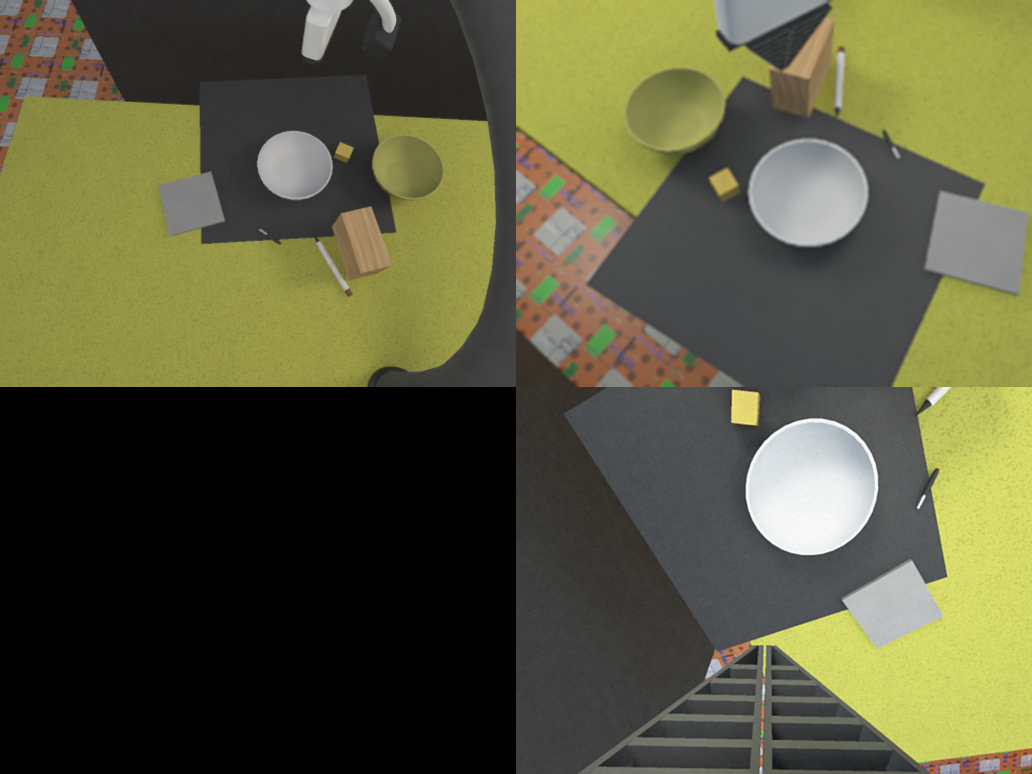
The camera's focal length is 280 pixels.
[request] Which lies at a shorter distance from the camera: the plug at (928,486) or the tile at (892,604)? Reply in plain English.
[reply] It looks like the plug is nearer.
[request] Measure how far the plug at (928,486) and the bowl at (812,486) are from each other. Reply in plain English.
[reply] Straight line: 141 mm.
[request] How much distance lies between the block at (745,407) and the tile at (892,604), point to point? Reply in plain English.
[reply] Straight line: 326 mm.
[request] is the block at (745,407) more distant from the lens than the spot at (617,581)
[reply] no
